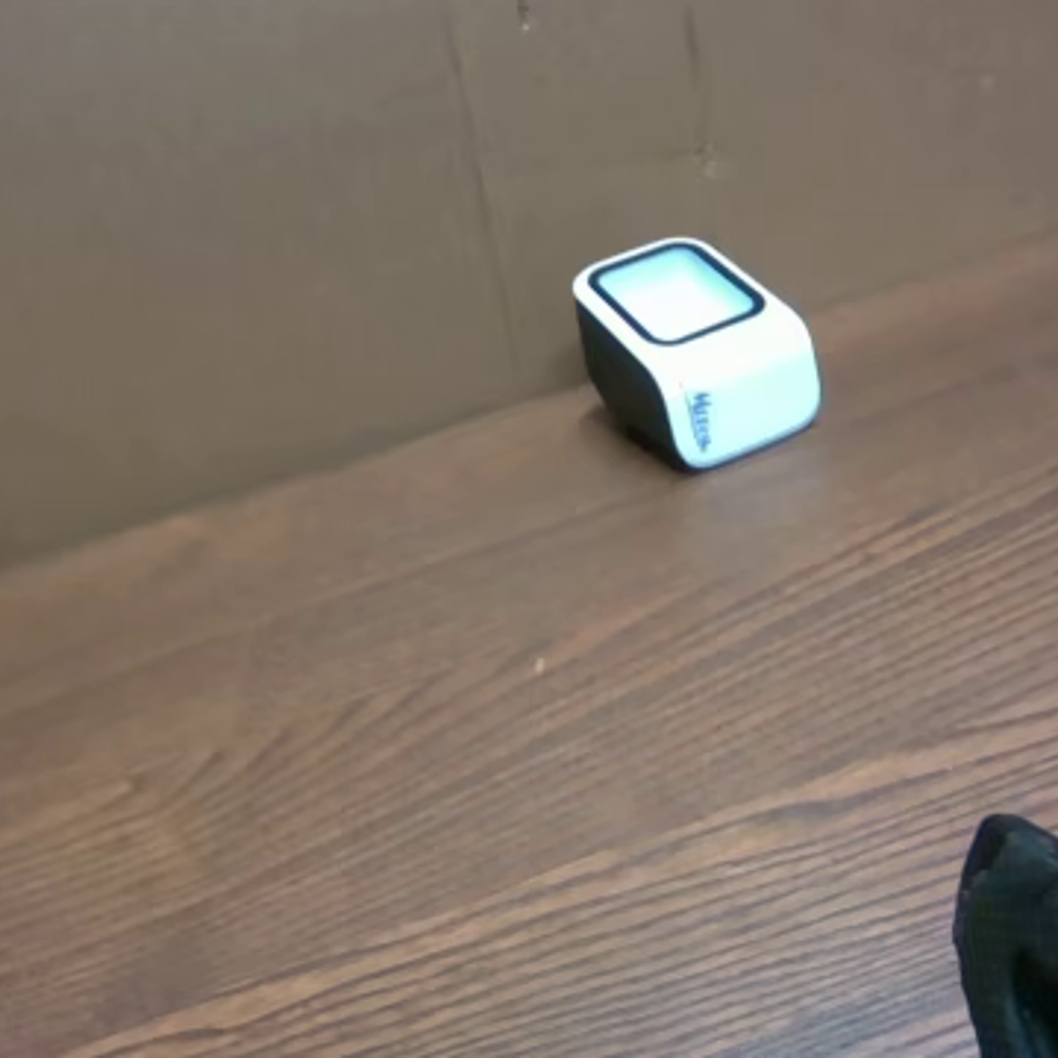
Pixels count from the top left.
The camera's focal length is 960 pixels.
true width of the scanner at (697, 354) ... 11.1 centimetres
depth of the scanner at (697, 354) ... 48.6 centimetres
